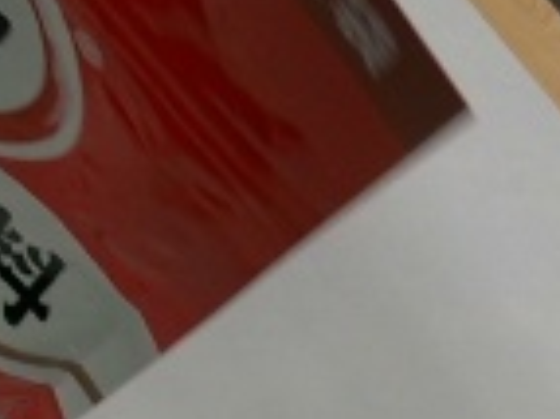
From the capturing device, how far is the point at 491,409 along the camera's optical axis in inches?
12.98

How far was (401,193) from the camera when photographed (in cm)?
37.6

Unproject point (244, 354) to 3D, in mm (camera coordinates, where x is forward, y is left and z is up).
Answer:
(305, 13, -53)

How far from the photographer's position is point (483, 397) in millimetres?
331

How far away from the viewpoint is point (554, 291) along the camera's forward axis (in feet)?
1.229

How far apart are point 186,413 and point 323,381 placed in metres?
0.054

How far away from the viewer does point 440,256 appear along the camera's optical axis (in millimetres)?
363

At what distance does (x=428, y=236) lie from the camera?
1.206 ft

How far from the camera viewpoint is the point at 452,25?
0.454 metres

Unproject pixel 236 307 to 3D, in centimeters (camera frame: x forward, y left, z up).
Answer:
(31.5, 1.6, -3.7)

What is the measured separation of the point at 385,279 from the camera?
1.137 ft

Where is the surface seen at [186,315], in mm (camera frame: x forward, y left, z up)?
(151, 17, -19)

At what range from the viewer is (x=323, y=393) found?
0.308m
